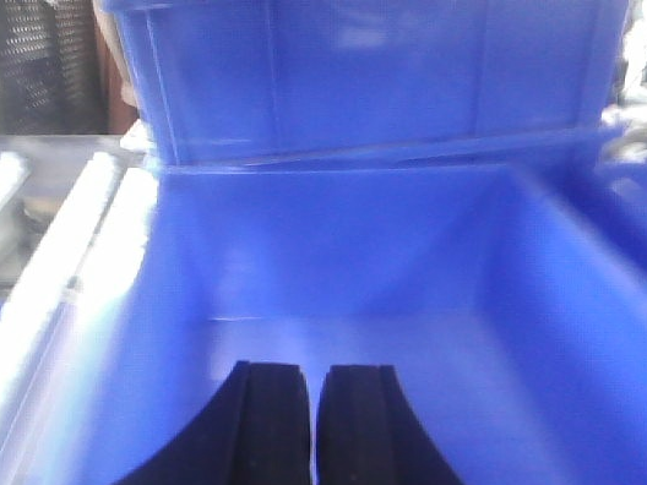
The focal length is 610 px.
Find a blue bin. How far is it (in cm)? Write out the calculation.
Location: (243, 78)
Edges: (135, 82), (609, 82)
Size in pixels = 609 - 135 = 474 px
True size ≈ 43.2 cm
Depth = focal length × true size / size in pixels = 610 × 43.2 / 474 = 55.6 cm
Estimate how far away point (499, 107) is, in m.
0.572
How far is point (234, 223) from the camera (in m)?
0.581
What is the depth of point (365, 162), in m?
0.581
